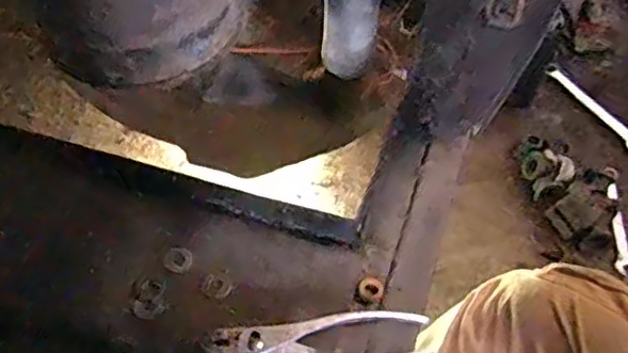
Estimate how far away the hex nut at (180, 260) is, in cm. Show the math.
Edge pixels: (163, 260), (193, 260)
Real size ≈ 2.8 cm
Size in the image = 193 - 163 = 30 px
Focal length ≈ 650 px
Depth = focal length × real size / size in the image = 650 × 2.8 / 30 = 60.7 cm
